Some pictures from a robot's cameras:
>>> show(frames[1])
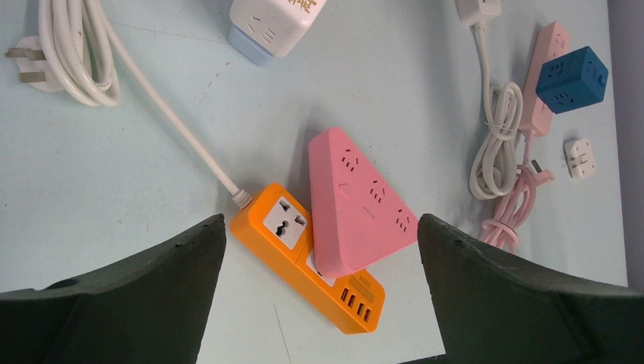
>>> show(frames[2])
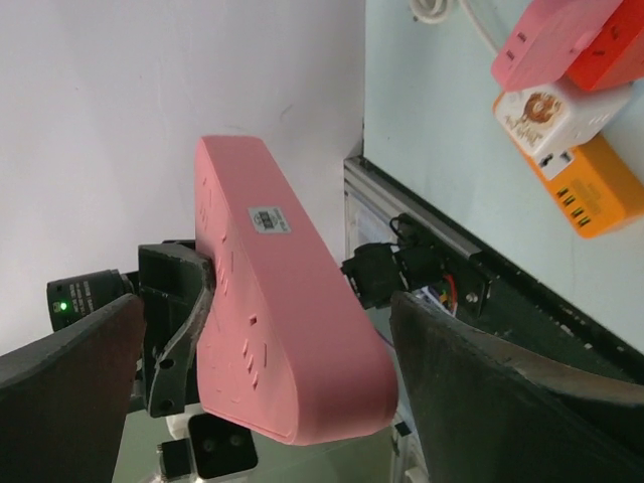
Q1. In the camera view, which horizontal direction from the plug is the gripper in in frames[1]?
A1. right

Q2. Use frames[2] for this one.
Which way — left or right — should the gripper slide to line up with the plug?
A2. right

